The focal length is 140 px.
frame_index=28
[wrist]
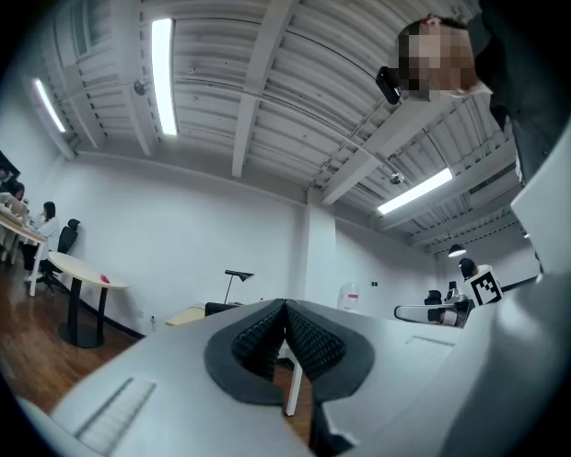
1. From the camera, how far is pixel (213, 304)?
0.67 m.
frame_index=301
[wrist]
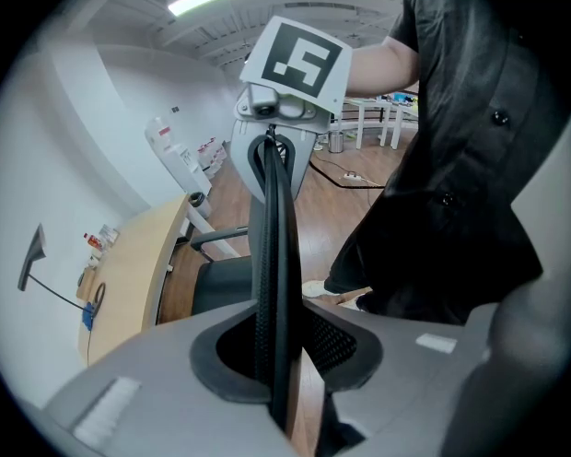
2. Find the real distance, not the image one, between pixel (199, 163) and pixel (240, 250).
2.07 m.
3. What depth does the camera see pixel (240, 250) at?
1.27 m.
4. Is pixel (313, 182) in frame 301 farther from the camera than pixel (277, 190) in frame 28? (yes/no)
No.
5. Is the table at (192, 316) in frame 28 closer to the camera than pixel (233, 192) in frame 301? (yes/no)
Yes.
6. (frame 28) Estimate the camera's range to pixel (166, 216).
1.67 m.
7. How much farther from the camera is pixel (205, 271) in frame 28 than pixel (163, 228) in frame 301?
1.18 m.
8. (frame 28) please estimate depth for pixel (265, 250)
2.07 m.
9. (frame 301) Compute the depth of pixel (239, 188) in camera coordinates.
1.89 m.
